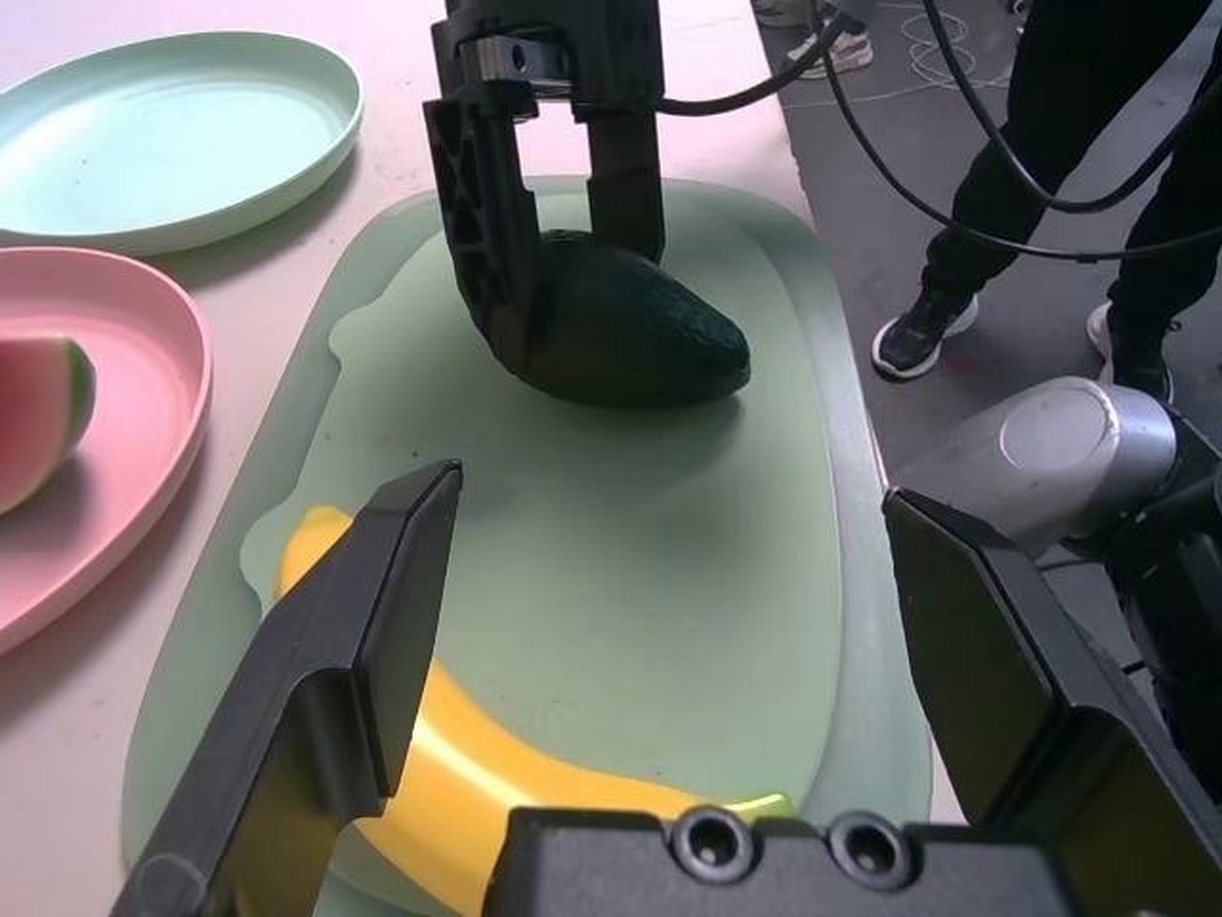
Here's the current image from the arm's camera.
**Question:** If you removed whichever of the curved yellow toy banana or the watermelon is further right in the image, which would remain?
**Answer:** The watermelon.

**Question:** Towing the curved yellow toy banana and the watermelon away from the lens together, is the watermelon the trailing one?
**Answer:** No.

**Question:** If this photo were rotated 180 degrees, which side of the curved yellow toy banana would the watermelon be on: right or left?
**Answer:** Right.

